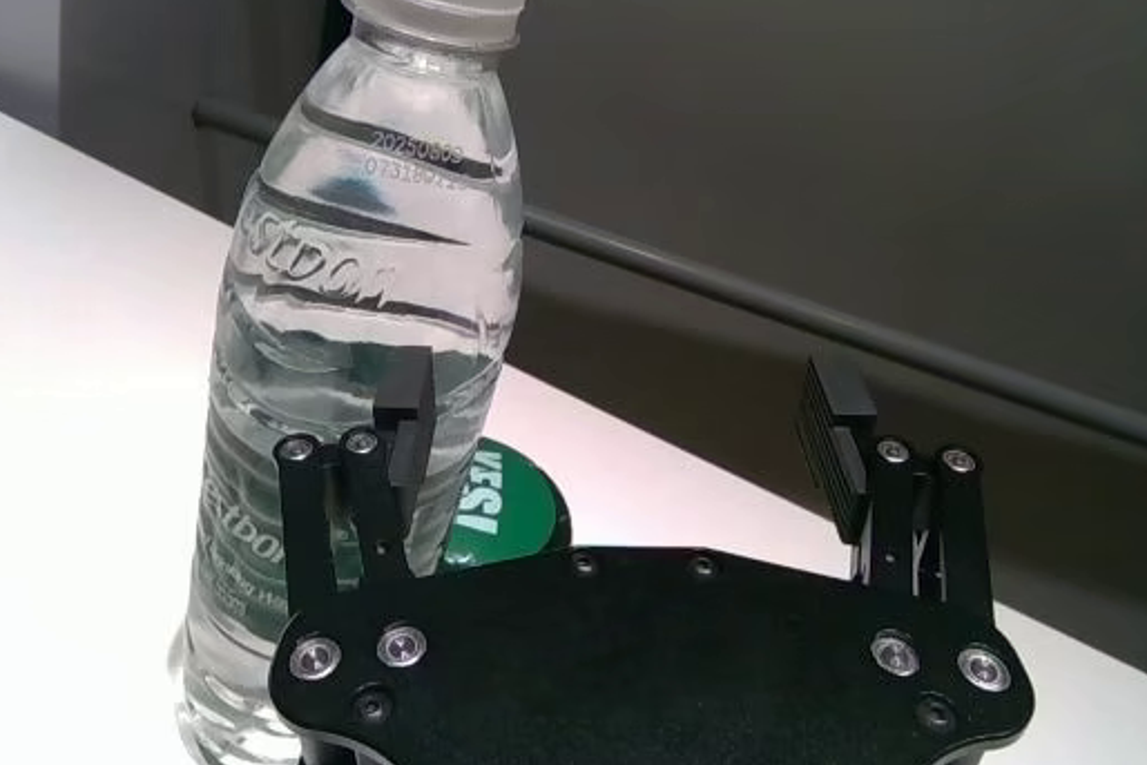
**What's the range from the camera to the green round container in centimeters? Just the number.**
30

